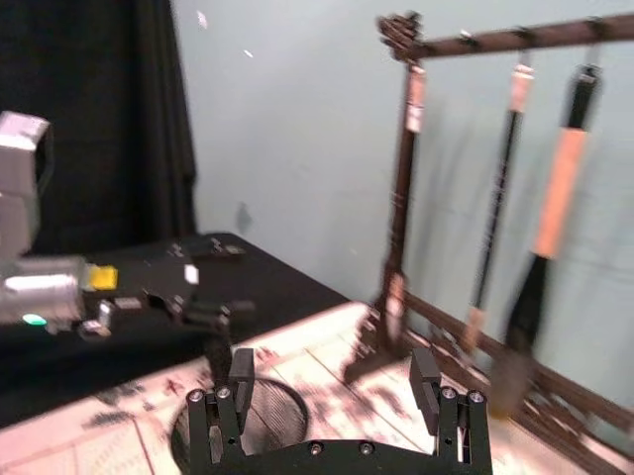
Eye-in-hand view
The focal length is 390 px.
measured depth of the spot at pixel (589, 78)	0.23 metres
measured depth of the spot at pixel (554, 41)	0.25 metres
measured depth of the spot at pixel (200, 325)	0.35 metres
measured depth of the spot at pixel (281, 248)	0.78 metres
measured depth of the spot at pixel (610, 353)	0.36 metres
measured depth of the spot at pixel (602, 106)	0.33 metres
